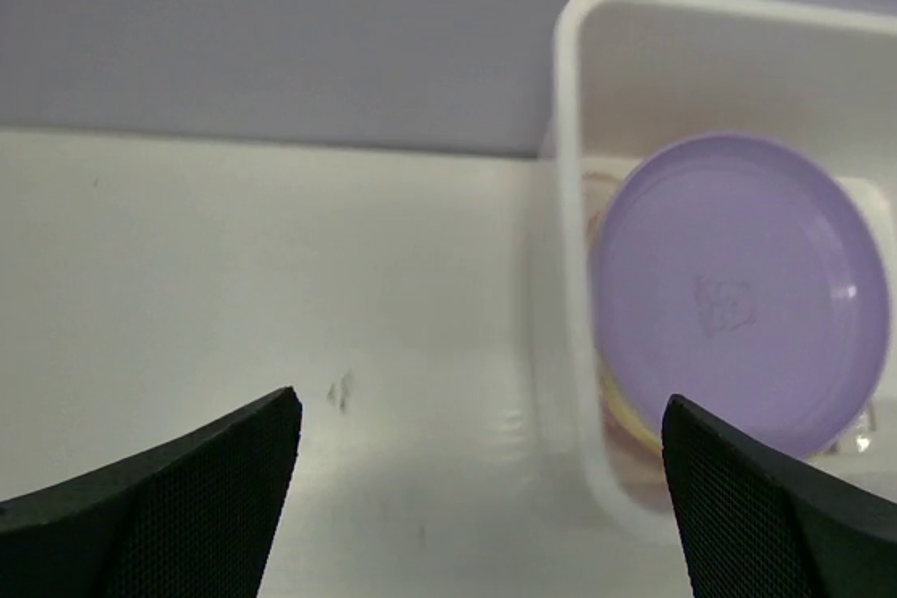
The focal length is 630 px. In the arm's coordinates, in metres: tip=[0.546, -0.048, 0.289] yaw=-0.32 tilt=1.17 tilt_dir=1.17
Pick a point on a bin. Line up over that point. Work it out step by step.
Bin: pixel (569, 179)
Spot straight below the gripper: (411, 468)
Offset right in the picture ≈ 0.056 m
Offset up in the picture ≈ 0.122 m
Picture right, in the arm's axes = (cos(yaw), sin(yaw)) = (cos(-0.32), sin(-0.32)) = (0.949, -0.315)
Picture up, in the arm's axes = (-sin(yaw), cos(yaw)) = (0.315, 0.949)
Move = offset right × picture right + offset up × picture up = 0.056 × (0.949, -0.315) + 0.122 × (0.315, 0.949) = (0.092, 0.098) m
New position = tip + move = (0.546, -0.048) + (0.092, 0.098) = (0.638, 0.050) m
Length of the move = √(0.092² + 0.098²) = 0.134 m
Already lined up (within 0.02 m)? 0.134 ≥ 0.02, so no
